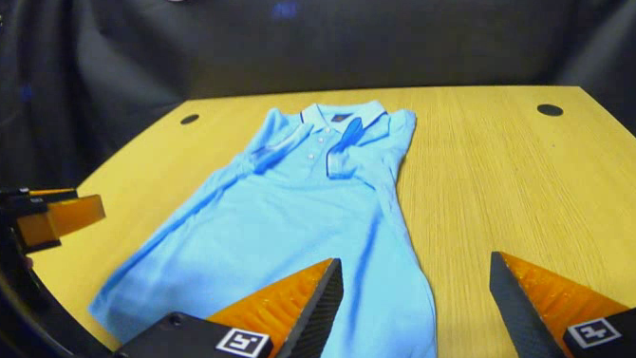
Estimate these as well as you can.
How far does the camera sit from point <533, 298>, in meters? Approximately 0.085 meters.
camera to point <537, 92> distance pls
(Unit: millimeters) Approximately 512 millimeters.
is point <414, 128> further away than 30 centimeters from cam Yep.
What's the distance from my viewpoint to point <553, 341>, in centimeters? Approximately 5.9 centimeters.
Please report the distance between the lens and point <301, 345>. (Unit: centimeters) Approximately 9.0 centimeters.
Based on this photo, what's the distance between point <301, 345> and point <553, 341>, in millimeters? Approximately 80 millimeters.
